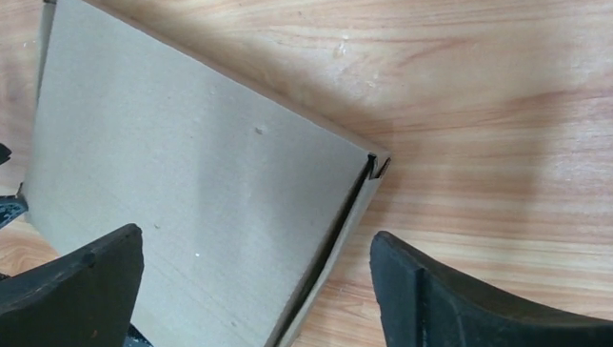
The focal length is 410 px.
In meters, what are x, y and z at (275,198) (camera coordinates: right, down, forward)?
(-0.014, 0.011, 0.176)

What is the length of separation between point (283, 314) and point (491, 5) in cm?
15.1

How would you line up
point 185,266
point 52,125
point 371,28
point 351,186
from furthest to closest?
point 52,125 > point 185,266 > point 371,28 > point 351,186

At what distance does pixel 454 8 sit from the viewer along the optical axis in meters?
0.17

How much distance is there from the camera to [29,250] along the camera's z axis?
1.143 ft

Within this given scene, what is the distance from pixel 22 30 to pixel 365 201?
0.900ft

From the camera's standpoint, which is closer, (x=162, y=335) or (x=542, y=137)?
(x=542, y=137)

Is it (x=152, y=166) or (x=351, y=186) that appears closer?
(x=351, y=186)

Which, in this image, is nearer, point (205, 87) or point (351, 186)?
point (351, 186)

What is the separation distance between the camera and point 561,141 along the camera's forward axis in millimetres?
164

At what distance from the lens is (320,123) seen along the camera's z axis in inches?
6.64

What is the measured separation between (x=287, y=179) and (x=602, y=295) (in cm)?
13.4

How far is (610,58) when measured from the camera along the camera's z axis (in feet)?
0.50

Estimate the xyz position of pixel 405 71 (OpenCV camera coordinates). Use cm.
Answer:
(4.2, -4.3, 18.0)

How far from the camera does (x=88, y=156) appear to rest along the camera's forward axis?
0.728 ft

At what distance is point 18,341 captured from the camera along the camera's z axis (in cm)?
7.2

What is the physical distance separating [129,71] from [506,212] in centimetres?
18.7

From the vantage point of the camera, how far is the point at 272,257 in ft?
0.59

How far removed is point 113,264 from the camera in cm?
11.6

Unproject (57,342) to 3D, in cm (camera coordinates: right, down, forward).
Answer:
(-5.6, 3.8, 8.5)

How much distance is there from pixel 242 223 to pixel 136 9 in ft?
0.47

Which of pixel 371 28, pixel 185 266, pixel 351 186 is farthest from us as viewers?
pixel 185 266

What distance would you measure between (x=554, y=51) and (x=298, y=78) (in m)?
0.10
